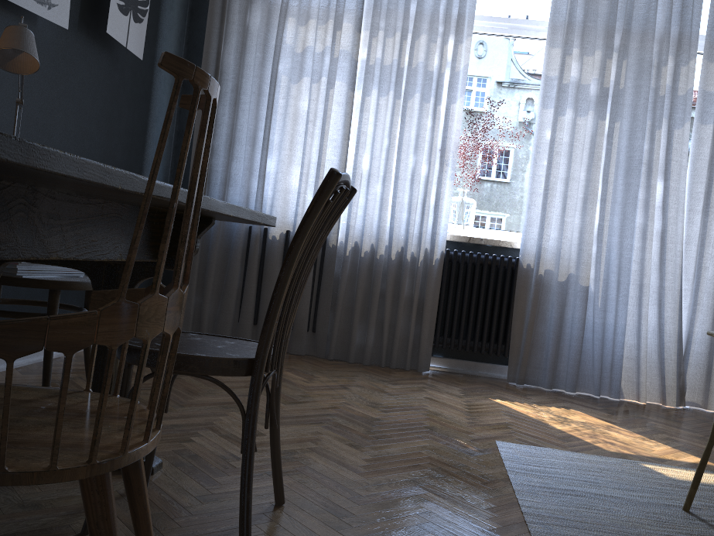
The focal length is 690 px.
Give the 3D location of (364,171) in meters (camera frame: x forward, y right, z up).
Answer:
(4.10, 0.05, 0.58)

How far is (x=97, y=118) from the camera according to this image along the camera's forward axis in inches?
134

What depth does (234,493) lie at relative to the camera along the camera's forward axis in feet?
5.78

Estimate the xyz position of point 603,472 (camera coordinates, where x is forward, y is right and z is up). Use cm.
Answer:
(234, 85, -70)

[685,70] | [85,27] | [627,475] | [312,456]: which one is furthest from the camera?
[685,70]

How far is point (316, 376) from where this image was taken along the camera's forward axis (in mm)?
3512

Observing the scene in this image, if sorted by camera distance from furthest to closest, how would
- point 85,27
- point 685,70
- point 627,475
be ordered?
point 685,70, point 85,27, point 627,475

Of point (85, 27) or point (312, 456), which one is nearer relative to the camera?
point (312, 456)

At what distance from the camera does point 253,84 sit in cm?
415

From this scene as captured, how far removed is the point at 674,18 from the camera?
12.9ft

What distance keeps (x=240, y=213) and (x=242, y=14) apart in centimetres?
292

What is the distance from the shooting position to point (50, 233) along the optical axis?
1290mm

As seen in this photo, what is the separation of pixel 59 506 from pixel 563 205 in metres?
3.18

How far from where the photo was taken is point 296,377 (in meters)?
3.43

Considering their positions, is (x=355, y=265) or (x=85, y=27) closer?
(x=85, y=27)

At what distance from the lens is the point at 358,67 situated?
13.4 feet

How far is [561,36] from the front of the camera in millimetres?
3973

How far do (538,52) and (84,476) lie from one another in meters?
4.21

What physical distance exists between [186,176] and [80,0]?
1.41 m

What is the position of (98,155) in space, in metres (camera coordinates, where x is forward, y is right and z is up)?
(3.47, -1.30, 0.57)

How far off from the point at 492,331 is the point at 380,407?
1299 millimetres

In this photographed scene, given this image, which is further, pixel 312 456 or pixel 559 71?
pixel 559 71

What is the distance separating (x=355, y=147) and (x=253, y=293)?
42.1 inches
